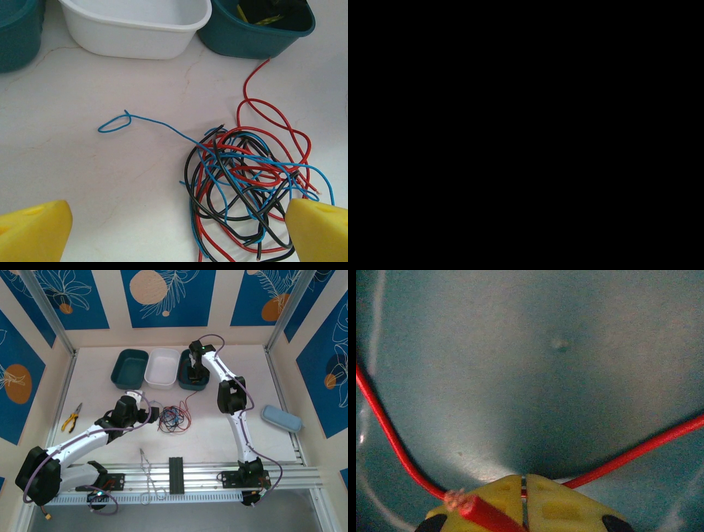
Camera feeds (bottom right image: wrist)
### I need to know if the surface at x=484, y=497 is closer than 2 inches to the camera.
No

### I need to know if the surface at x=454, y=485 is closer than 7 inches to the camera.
Yes

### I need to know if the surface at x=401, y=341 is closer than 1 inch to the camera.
No

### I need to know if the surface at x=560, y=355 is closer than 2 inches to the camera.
No

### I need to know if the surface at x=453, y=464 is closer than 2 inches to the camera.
No

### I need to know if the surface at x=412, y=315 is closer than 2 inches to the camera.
No

